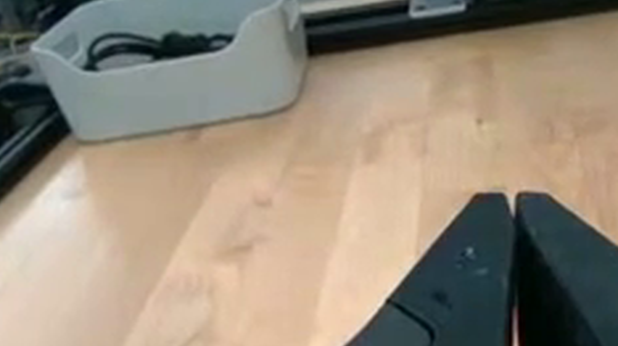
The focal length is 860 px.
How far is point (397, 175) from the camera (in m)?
0.522
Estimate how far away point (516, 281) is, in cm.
8.7
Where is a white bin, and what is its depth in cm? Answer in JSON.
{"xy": [241, 83], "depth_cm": 63.5}
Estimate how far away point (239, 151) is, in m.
0.592
